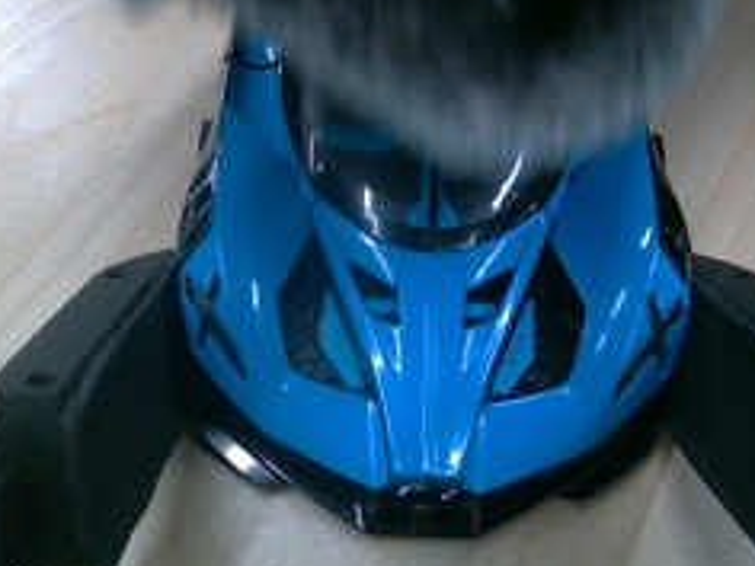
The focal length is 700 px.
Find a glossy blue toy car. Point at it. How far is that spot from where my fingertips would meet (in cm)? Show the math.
Where the fingertips would meet: at (411, 299), depth ≈ 11.4 cm
Glossy blue toy car: at (433, 314), depth ≈ 7.9 cm
Forward = object depth - fingertip depth = 7.9 - 11.4 = -3.5 cm
Right of the fingertips ≈ 0.0 cm
Down from the fingertips ≈ 0.0 cm
Distance = sqrt(forward^2 + right^2 + down^2) = sqrt((-3.5)^2 + 0.0^2 + 0.0^2) = 3.5 cm
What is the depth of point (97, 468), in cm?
6.5
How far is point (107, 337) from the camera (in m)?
0.072
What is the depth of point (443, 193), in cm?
8.4
